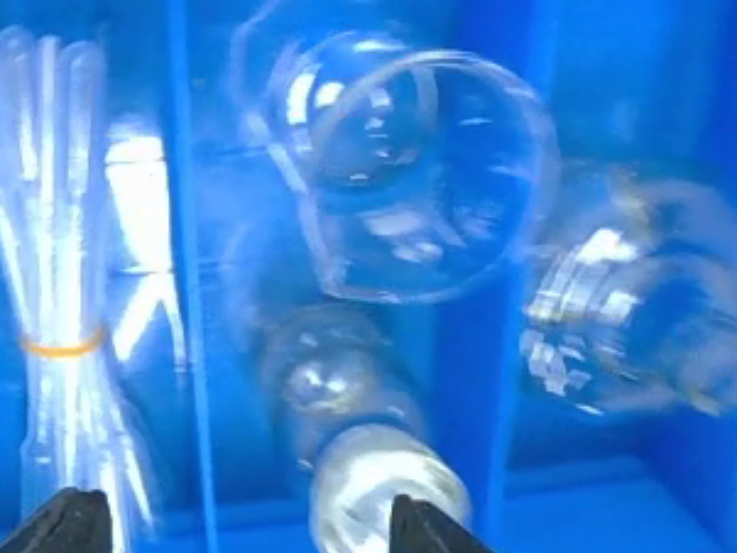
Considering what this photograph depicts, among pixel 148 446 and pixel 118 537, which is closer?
pixel 118 537

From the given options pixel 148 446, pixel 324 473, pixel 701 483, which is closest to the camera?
pixel 324 473

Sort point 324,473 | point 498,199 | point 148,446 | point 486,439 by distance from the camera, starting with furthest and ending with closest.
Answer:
point 148,446 > point 486,439 > point 498,199 > point 324,473

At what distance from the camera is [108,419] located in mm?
272

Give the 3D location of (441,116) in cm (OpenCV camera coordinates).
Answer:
(2.0, -4.5, 28.3)

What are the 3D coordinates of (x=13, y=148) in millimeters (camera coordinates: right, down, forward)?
(-88, -32, 235)

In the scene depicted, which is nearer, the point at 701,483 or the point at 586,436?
the point at 701,483

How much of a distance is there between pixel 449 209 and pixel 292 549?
119mm

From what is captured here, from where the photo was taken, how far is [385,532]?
23.0 cm

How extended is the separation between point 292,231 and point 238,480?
9.0 cm

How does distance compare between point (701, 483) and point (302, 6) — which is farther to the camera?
point (701, 483)

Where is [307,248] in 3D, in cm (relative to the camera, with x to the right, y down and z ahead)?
(-1.9, -0.8, 30.0)

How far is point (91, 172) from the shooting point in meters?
0.249

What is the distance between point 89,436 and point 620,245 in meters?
0.155

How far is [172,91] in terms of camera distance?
271mm

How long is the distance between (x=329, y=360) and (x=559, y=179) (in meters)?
0.080

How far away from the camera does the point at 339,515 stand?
8.90 inches

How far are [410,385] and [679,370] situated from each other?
72 millimetres

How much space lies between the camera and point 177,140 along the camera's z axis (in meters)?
0.273

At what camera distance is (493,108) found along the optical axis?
256 millimetres

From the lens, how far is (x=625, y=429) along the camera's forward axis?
35.2cm

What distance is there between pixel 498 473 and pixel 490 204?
7.9 centimetres

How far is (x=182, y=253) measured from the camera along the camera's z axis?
0.283 meters
